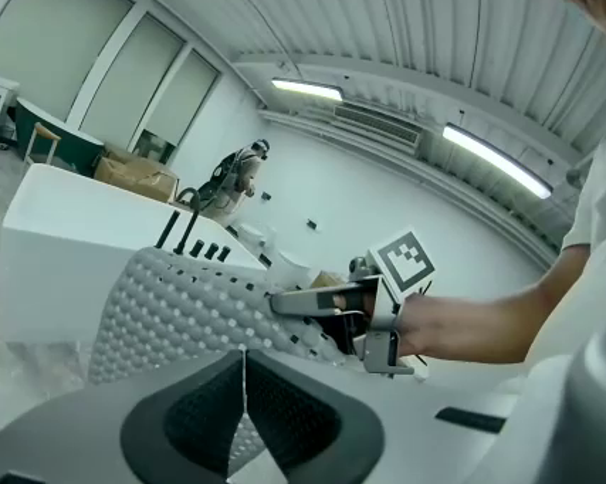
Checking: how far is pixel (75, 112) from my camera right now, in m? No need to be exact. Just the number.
1.57
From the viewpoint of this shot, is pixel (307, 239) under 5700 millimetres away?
yes
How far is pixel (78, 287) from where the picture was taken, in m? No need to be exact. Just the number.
0.50
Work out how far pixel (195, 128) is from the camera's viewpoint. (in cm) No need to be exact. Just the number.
319
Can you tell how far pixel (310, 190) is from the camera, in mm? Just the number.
3821
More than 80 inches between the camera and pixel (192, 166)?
yes
